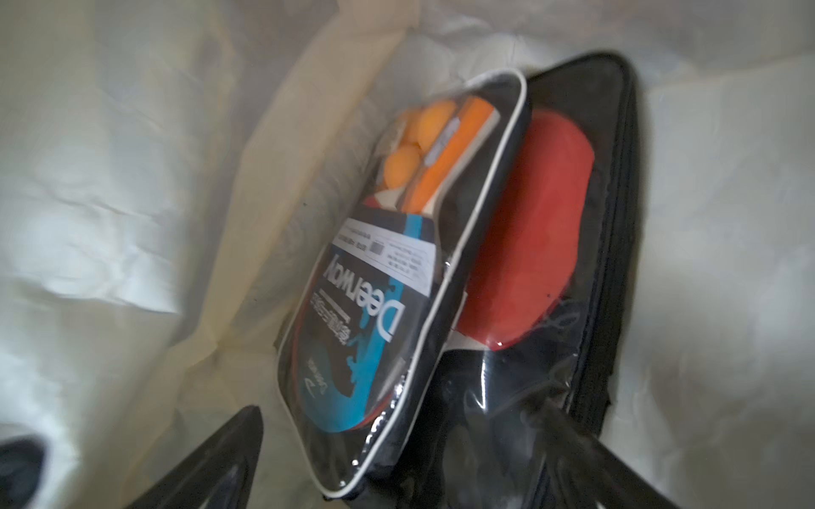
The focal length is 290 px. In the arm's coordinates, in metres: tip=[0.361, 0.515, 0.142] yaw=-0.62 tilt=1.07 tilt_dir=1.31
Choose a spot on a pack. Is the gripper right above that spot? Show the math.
Pack: at (387, 283)
Spot straight below the gripper: (479, 420)
Error right in the picture ≈ -0.039 m
Error up in the picture ≈ 0.072 m
Picture right, in the arm's axes = (cos(yaw), sin(yaw)) = (cos(-0.62), sin(-0.62)) = (0.814, -0.581)
Picture up, in the arm's axes = (-sin(yaw), cos(yaw)) = (0.581, 0.814)
Move = error right × picture right + error up × picture up = -0.039 × (0.814, -0.581) + 0.072 × (0.581, 0.814) = (0.010, 0.081) m
New position = tip + move = (0.361, 0.515) + (0.010, 0.081) = (0.371, 0.596) m
Distance to move = √(0.010² + 0.081²) = 0.082 m
Lined up (within 0.02 m)? 0.082 ≥ 0.02, so no
